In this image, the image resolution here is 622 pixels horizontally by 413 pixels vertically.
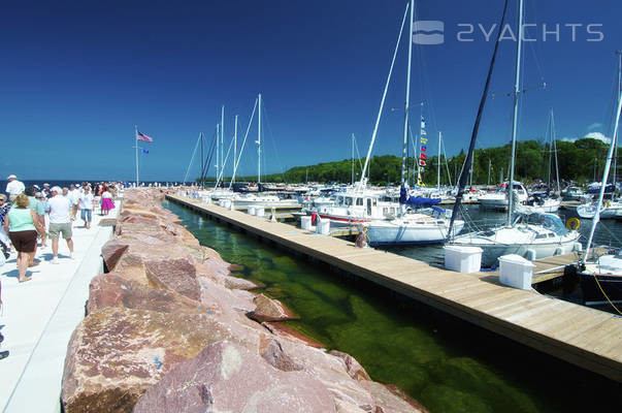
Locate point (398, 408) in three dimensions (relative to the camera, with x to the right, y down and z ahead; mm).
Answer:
(1317, 3030, 4707)

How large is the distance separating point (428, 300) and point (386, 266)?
7.91 feet

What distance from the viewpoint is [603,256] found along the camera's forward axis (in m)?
9.61

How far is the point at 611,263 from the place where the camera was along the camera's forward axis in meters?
8.95

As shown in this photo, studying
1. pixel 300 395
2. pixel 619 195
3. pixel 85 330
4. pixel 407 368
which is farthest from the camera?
pixel 619 195

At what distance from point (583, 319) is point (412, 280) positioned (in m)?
3.75

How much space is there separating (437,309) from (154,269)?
22.5 feet

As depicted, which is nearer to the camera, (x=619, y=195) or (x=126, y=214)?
(x=126, y=214)

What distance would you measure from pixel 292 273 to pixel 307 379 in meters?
9.87

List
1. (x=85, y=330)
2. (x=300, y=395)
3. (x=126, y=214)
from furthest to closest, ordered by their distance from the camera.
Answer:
(x=126, y=214) > (x=85, y=330) > (x=300, y=395)

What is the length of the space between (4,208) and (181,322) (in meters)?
8.69

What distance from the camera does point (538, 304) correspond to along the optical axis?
7.21 metres

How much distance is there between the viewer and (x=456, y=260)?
980 centimetres

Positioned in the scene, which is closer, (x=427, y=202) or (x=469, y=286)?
(x=469, y=286)

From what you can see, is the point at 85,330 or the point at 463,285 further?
the point at 463,285

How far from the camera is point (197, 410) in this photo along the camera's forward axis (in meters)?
2.44

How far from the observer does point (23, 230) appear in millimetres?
6262

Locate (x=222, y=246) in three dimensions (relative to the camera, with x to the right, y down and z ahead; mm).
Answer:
(-5159, 2309, 18219)

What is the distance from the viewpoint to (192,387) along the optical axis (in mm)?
2607

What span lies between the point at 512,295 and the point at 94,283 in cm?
875

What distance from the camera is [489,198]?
4991 centimetres

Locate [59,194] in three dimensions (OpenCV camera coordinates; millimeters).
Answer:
(-6584, -310, 8195)

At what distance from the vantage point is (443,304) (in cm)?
779
